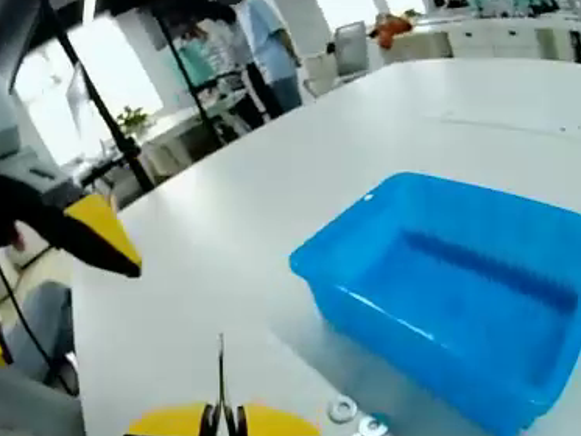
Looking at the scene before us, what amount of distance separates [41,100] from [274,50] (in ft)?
10.644

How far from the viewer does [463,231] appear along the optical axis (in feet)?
0.690

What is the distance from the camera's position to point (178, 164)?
2783 mm

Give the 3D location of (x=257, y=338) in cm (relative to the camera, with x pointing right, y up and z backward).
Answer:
(-2.1, -8.5, -22.0)

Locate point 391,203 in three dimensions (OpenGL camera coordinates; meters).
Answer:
(0.077, 0.012, -0.241)

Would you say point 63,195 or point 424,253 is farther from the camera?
point 424,253

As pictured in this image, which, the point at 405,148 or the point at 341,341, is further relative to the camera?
the point at 405,148

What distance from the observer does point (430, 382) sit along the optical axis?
14.0cm

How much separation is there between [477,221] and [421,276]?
5.5cm

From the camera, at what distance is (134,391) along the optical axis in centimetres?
20.3

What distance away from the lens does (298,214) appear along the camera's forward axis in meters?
0.358

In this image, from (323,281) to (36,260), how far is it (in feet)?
15.294

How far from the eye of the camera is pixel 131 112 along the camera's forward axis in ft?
8.649

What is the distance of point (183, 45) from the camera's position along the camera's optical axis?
1.648m

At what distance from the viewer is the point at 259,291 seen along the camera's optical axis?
266mm

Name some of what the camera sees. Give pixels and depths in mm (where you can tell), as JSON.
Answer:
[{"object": "tweezers", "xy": [221, 377]}, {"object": "container", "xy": [458, 290], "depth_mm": 193}]

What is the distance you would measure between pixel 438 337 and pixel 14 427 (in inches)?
11.49

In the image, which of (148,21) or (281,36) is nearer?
(148,21)
